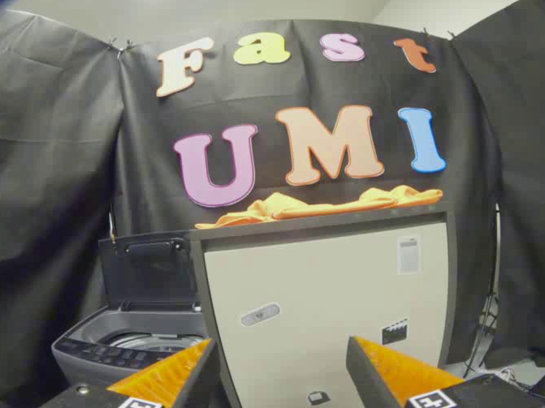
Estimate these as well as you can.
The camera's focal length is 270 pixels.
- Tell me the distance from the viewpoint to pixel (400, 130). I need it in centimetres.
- 92.5cm
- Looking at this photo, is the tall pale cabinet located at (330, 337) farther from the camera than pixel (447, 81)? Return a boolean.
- false
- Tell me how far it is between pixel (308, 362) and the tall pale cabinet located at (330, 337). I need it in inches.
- 2.6in
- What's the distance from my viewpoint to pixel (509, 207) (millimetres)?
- 835mm
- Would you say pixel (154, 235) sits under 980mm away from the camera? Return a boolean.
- true
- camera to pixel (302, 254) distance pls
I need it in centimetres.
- 36.4cm
